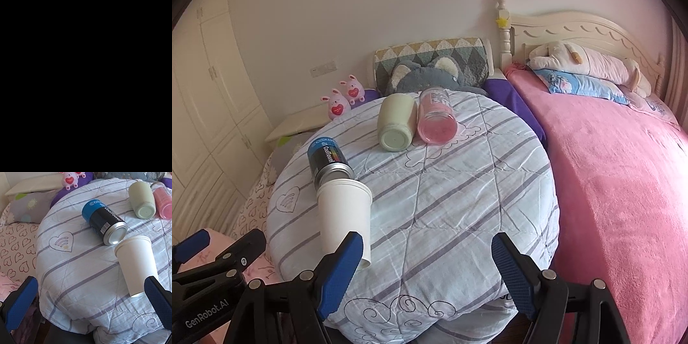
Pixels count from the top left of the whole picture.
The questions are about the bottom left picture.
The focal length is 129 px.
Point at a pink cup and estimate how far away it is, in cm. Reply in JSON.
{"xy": [165, 203], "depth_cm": 29.7}
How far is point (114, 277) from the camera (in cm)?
23.7
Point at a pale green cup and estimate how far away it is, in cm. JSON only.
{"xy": [142, 200], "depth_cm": 30.8}
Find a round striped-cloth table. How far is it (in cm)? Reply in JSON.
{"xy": [84, 269], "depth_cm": 25.6}
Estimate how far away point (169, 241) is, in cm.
27.4
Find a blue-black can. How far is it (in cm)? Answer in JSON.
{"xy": [103, 220], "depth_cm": 26.6}
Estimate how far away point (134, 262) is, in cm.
20.0
